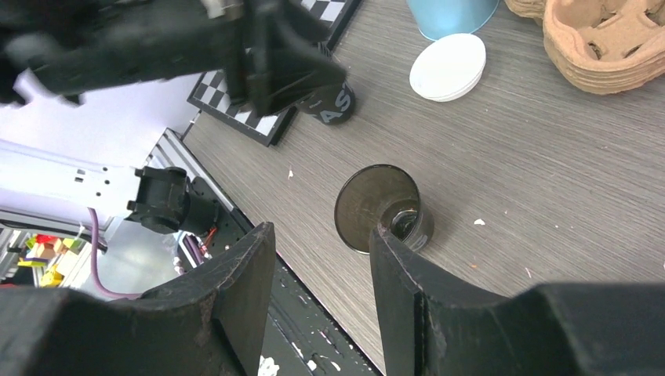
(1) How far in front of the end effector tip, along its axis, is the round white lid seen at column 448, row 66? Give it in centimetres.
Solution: 30.0 centimetres
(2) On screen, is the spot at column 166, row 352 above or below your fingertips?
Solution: below
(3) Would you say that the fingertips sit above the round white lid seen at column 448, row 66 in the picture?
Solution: no
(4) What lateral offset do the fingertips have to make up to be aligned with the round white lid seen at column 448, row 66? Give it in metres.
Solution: right by 0.151 metres
